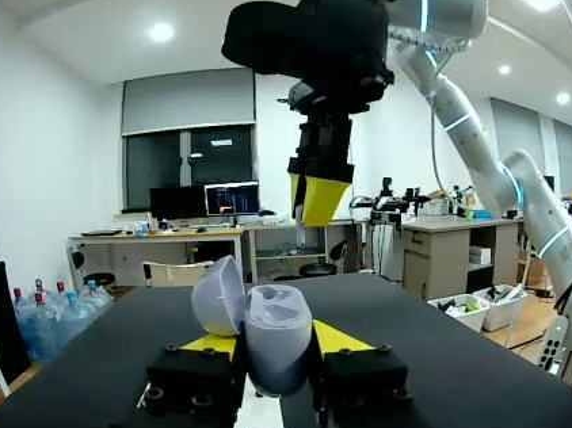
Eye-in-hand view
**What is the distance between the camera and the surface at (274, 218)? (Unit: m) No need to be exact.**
~2.54 meters

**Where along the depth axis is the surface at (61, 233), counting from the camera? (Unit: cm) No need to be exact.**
~196 centimeters

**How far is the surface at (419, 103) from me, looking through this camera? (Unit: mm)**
~2903 millimeters

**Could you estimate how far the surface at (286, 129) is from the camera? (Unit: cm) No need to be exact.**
~292 centimeters

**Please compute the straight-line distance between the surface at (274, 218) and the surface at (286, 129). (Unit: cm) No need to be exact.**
~102 centimeters

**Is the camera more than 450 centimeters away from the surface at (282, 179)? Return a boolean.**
false

